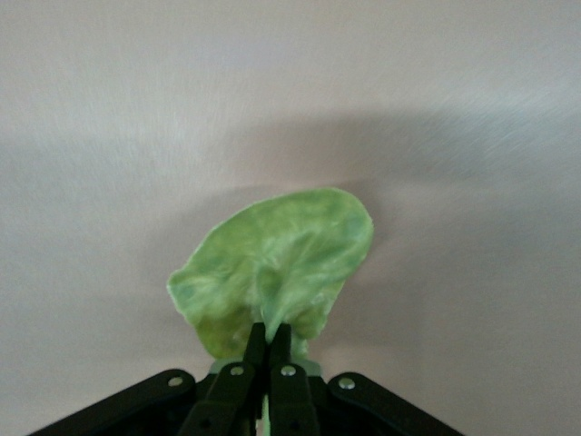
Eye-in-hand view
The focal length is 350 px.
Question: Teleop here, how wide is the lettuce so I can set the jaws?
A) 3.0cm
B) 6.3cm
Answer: B

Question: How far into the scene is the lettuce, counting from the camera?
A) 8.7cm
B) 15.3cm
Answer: B

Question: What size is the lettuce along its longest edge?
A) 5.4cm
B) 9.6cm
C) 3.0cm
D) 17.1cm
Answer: B

